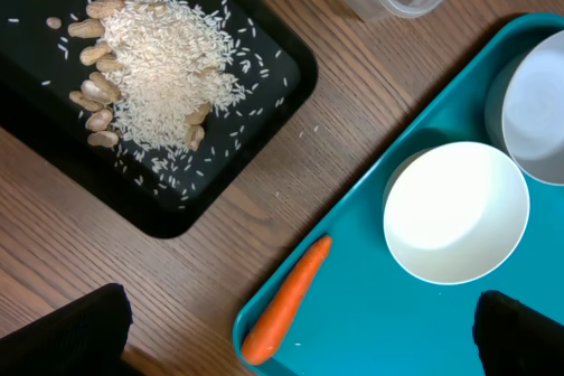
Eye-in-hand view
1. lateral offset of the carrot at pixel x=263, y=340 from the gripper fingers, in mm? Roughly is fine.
left by 35 mm
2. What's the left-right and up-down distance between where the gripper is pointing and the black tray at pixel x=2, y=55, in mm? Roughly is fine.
left by 229 mm; up by 33 mm
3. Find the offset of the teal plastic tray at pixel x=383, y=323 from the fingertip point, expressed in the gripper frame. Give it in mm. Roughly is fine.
right by 80 mm; down by 219 mm; forward by 188 mm
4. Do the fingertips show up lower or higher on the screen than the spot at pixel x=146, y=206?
lower
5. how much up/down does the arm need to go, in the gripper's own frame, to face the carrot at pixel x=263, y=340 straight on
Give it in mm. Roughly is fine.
down by 201 mm
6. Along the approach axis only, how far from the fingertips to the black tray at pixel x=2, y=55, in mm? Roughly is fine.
around 215 mm
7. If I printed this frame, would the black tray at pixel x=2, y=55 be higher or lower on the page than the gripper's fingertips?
higher
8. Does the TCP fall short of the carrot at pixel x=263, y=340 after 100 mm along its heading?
yes
